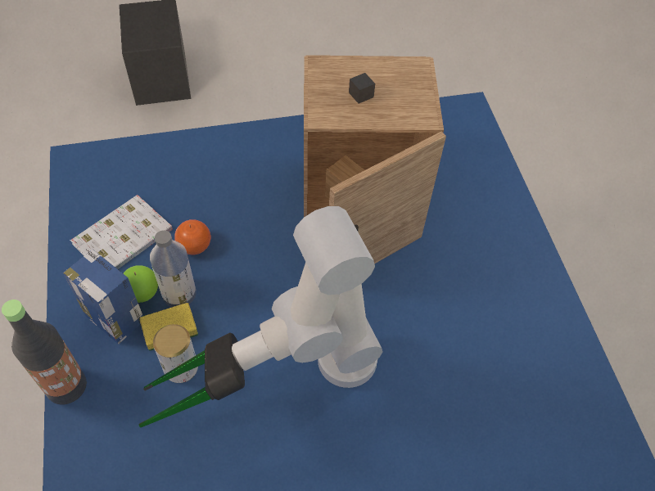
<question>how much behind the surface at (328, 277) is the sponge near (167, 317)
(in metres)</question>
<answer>0.40</answer>
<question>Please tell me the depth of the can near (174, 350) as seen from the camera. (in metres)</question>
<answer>1.24</answer>
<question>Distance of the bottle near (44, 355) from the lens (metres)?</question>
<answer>1.16</answer>
